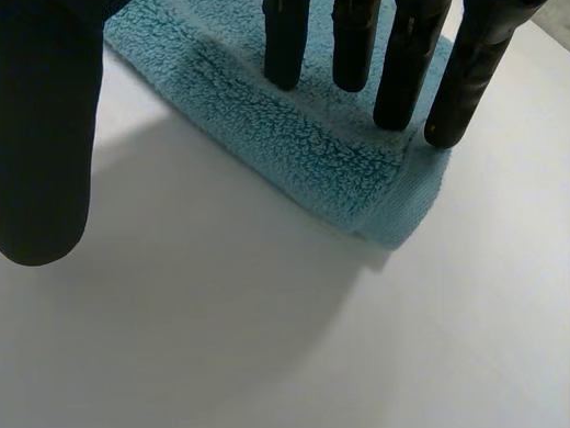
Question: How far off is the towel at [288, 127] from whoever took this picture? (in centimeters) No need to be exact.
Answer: 15 cm.

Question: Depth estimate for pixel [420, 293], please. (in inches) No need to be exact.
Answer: 6 in.

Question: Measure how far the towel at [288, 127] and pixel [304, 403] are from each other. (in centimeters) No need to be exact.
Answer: 9 cm.

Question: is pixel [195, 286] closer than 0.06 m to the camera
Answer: Nope.

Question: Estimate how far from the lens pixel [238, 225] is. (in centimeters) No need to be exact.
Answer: 14 cm.

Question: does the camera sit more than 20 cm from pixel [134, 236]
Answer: Nope.

